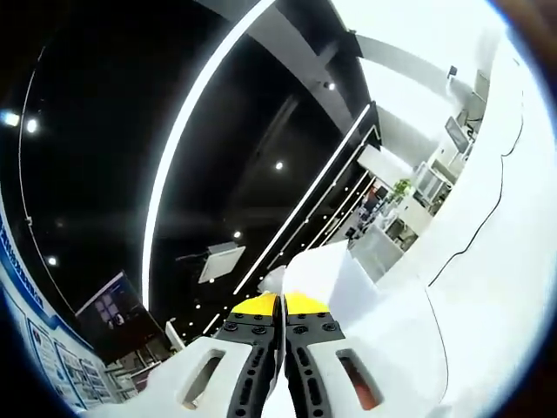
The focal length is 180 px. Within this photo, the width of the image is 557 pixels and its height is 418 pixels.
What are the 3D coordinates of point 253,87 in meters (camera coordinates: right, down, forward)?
(-0.312, -1.519, 1.867)

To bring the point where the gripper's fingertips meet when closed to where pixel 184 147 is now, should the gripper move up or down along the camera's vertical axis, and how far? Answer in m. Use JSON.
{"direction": "up", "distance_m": 0.810}

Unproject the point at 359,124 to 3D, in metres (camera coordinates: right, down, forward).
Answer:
(2.035, -2.176, 3.939)

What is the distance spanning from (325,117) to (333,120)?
10.15 inches

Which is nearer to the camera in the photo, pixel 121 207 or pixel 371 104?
pixel 121 207

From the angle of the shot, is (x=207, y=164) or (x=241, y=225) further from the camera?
(x=241, y=225)

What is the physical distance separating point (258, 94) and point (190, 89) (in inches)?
42.23

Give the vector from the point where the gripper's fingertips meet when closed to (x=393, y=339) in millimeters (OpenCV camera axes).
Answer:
(119, 91, 12)

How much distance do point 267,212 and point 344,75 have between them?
315.6 centimetres

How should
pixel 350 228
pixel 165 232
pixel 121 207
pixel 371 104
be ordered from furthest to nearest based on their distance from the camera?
pixel 350 228 → pixel 371 104 → pixel 165 232 → pixel 121 207

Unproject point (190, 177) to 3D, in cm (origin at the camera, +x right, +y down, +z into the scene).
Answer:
(-117.4, -45.0, 219.6)

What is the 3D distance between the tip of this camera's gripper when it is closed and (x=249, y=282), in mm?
5838

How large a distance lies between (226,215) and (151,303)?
2810 mm

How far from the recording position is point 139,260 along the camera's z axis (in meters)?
2.302

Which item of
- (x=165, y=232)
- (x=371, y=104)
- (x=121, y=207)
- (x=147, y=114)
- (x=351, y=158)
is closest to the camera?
(x=147, y=114)

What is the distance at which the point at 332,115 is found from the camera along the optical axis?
299.6 centimetres

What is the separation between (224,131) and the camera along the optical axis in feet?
6.839

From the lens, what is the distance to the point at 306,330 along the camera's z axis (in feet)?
0.215

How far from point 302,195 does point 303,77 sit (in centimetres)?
272.5

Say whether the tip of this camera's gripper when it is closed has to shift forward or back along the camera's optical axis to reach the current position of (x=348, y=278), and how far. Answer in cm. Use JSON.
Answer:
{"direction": "forward", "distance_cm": 25.6}

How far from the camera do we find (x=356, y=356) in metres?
0.045

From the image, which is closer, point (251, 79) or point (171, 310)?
point (251, 79)

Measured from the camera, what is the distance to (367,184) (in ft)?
18.846

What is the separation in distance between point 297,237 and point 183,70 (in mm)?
5138

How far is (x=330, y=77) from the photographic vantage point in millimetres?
2281

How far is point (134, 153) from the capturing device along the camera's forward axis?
5.099 feet

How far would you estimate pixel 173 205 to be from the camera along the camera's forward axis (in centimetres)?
227.7
